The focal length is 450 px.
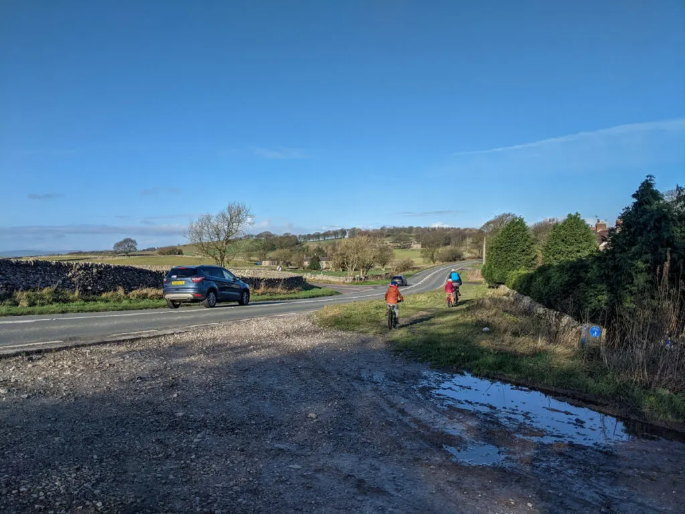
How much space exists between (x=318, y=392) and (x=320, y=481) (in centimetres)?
270

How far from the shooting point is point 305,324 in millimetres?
13797

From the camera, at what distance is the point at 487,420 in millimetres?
5578

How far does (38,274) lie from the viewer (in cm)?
1967

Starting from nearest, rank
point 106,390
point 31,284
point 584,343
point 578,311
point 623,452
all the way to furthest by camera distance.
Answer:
point 623,452 < point 106,390 < point 584,343 < point 578,311 < point 31,284

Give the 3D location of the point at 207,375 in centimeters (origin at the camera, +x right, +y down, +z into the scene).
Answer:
(-211, 185, 712)

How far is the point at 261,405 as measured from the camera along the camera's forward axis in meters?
5.74

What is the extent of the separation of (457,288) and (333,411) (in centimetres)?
1477

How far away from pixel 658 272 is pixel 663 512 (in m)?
6.78

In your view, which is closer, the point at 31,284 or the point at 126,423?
the point at 126,423

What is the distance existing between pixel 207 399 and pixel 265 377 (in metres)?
1.46

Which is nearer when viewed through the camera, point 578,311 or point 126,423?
point 126,423

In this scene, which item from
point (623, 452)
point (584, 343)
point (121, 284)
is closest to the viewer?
point (623, 452)

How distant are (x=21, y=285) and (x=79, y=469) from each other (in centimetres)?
1838

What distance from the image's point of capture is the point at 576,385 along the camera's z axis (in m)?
7.13

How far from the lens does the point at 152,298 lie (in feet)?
73.3

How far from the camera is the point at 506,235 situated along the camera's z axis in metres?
28.2

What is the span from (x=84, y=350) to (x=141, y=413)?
14.5 feet

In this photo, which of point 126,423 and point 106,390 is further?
point 106,390

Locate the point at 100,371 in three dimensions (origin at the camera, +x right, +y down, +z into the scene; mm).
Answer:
(-3759, 1783, 7055)

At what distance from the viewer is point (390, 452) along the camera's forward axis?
14.6 feet

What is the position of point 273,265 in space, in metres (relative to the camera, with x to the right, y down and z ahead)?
(-12.04, 1.45, 78.94)

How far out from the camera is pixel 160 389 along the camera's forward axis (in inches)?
245
